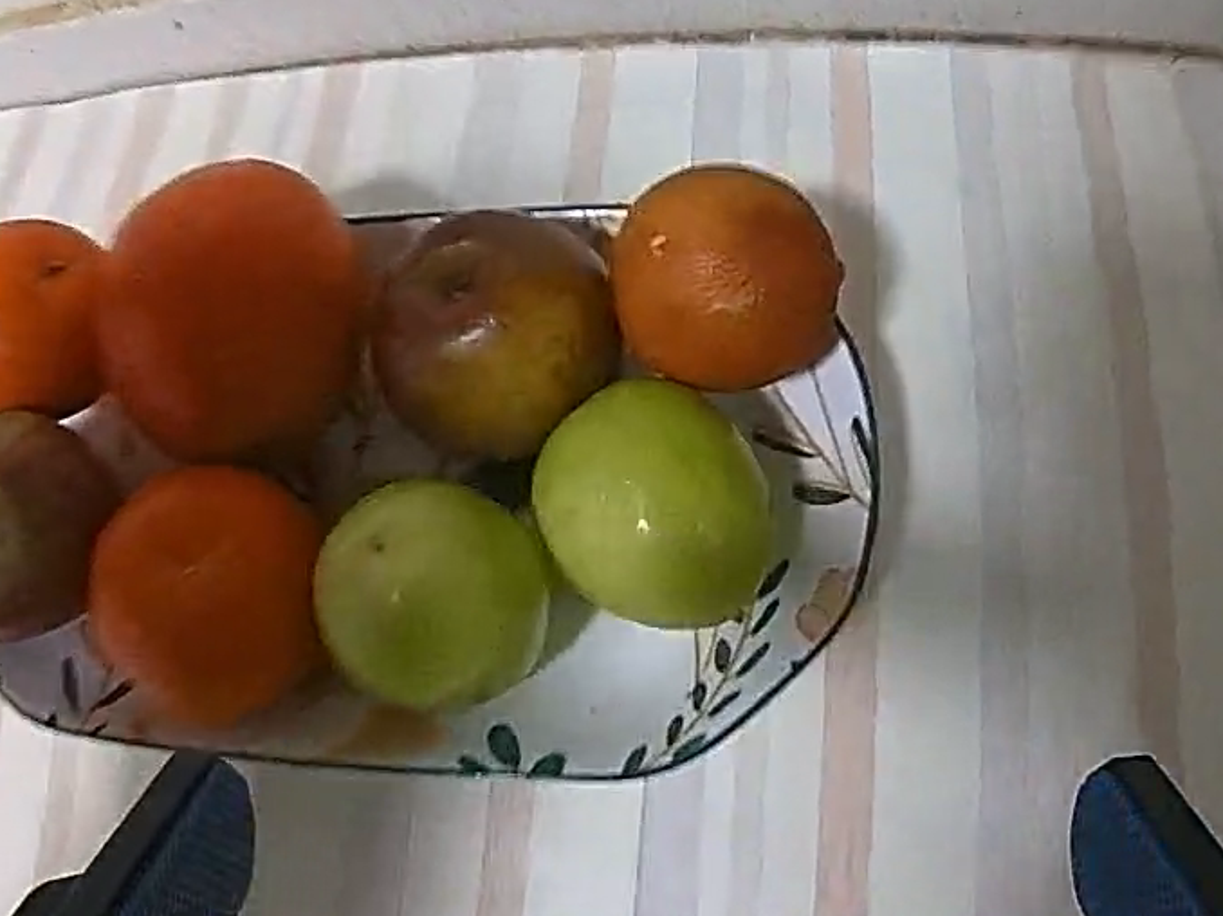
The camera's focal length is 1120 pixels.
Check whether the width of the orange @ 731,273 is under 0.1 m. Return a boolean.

true

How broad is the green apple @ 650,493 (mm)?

Something like 58 mm.

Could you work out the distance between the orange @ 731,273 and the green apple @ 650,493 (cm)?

Close to 5.2 cm.

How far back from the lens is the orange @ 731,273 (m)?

It's about 0.247 m away.

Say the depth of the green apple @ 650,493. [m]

It's 0.246 m away.

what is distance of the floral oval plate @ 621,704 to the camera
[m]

The depth is 0.269 m.

